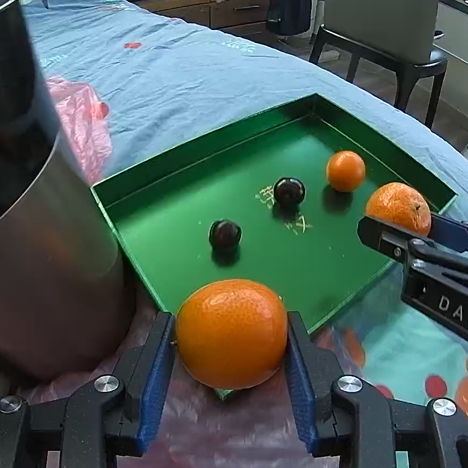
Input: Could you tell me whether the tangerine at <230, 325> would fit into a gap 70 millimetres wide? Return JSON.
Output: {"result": true}
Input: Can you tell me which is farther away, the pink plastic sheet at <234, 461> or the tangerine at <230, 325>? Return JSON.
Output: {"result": "pink plastic sheet"}
